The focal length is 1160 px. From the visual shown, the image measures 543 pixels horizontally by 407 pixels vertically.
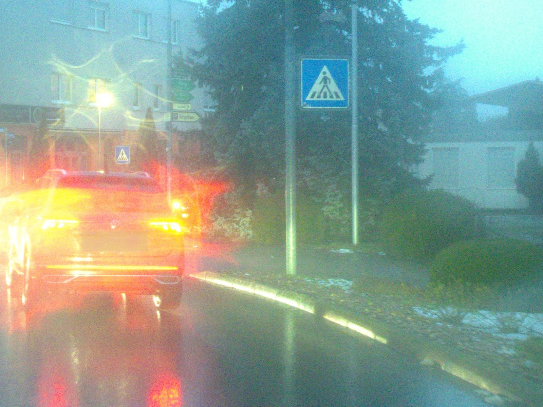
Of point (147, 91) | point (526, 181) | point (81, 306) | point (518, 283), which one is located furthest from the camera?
point (147, 91)

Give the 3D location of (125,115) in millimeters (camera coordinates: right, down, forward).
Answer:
(-6246, -3745, 49711)

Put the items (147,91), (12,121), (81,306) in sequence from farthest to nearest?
(147,91) > (12,121) > (81,306)

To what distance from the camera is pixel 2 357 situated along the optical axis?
32.7 ft

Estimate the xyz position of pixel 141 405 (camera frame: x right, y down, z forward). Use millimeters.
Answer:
(-1407, 2172, 12592)

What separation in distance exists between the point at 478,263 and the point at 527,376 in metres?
5.78

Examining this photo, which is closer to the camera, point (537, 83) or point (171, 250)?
point (171, 250)

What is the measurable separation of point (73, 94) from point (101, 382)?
133ft

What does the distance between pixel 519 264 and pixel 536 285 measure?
0.32 metres

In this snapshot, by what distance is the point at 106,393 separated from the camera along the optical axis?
1244cm

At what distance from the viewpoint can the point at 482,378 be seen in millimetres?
8988

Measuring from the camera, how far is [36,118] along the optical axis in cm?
4872

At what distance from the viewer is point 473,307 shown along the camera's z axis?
487 inches

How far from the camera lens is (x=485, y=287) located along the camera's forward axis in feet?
47.3

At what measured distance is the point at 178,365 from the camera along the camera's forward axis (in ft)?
41.6

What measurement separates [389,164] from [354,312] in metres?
17.3

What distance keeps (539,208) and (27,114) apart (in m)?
21.0

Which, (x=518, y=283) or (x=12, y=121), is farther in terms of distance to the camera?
(x=12, y=121)

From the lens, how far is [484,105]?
3765 cm

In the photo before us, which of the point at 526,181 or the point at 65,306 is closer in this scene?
the point at 65,306

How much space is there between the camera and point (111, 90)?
54189mm

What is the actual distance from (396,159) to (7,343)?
17.7 metres

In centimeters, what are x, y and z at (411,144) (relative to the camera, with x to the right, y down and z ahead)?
(336, -141, 2792)
